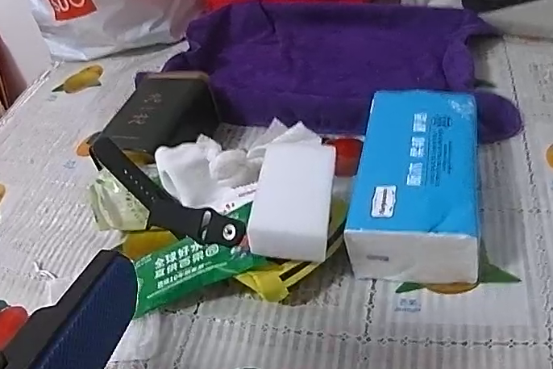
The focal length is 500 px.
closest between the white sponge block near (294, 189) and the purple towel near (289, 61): The white sponge block.
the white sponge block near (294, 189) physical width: 5.1 cm.
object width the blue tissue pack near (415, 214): 8.6 cm.
